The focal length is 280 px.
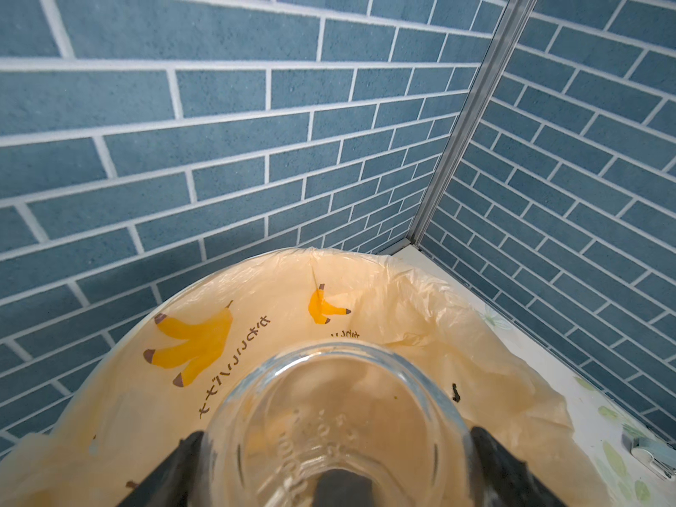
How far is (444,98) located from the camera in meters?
0.546

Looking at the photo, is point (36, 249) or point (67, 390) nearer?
point (36, 249)

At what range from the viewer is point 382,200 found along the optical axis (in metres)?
0.612

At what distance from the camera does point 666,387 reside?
21.14 inches

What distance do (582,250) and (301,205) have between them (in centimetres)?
56.3

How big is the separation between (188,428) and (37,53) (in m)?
0.232

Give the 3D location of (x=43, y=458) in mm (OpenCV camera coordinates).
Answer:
(-121, 78, 110)

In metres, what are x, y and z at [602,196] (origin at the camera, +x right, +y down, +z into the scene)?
(0.481, -0.096, 0.526)

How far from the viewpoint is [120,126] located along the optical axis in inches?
9.00

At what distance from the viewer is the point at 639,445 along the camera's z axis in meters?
0.475

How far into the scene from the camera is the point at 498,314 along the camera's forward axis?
662 millimetres

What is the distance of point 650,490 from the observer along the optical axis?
1.467ft

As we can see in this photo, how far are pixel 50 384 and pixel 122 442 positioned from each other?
0.940 feet

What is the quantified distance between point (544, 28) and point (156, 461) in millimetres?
752

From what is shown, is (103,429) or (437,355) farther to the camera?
(437,355)

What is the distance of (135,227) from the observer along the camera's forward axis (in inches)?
11.06

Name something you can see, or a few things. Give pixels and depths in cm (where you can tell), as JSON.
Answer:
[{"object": "jar", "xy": [336, 416]}, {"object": "banana-print liner", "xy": [247, 285], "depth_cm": 20.3}]

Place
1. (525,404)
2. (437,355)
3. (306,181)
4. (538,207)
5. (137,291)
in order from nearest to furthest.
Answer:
(525,404) < (437,355) < (137,291) < (306,181) < (538,207)
